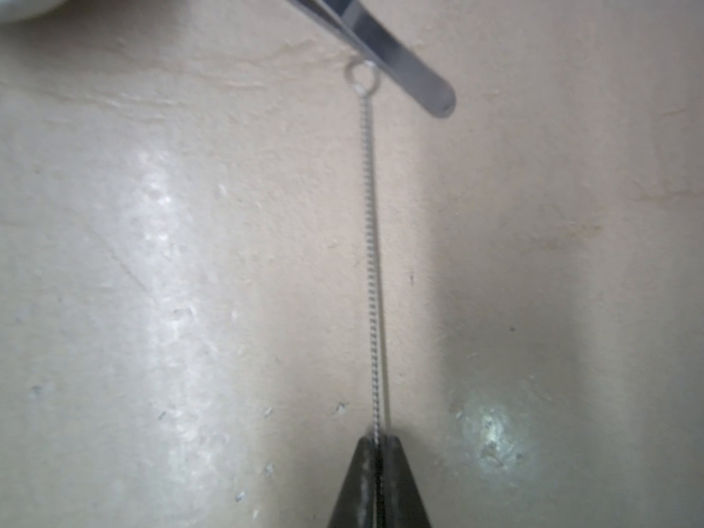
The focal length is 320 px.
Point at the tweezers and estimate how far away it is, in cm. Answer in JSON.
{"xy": [386, 48], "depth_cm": 9.6}
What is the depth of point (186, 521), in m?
0.091
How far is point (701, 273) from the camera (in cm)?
11.8
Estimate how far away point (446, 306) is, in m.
0.102
